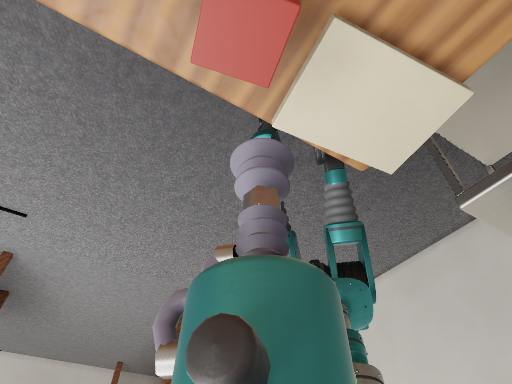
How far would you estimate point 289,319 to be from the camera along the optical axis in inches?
2.44

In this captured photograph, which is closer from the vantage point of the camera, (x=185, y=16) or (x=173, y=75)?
(x=185, y=16)

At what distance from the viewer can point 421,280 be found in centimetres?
193.4

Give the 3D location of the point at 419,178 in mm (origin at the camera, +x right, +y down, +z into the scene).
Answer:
(807, -67, 1581)

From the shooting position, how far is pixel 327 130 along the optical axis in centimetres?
46.5

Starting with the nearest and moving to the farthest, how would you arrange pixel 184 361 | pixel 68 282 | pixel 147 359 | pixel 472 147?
pixel 184 361, pixel 472 147, pixel 68 282, pixel 147 359

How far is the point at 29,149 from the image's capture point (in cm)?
147.7

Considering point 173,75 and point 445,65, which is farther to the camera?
point 173,75

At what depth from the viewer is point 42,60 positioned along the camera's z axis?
1.18 meters

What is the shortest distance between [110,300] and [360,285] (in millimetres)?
2367

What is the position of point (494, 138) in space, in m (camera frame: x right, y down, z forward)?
(0.824, -0.185, 1.107)

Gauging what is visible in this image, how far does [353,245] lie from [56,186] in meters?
1.70

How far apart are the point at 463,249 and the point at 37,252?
258.6cm

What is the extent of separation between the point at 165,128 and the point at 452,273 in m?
1.70

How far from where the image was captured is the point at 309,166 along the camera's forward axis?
153.3cm

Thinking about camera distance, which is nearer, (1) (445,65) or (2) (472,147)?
(1) (445,65)

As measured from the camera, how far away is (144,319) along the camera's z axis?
278.8 cm

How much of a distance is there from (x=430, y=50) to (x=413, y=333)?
1.89 metres

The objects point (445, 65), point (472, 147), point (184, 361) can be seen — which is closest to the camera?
point (184, 361)

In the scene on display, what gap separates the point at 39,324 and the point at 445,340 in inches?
126.40

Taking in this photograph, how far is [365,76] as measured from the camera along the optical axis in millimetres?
407

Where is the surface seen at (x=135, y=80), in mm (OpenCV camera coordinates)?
(-464, -430, 1234)

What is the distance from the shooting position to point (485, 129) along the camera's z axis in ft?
3.55
